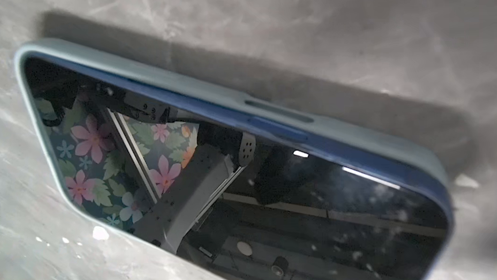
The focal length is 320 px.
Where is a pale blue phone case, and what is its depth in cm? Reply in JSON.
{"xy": [39, 131], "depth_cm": 11.7}
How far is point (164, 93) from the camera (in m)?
0.096
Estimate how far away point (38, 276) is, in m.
0.230
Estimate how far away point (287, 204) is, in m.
0.108
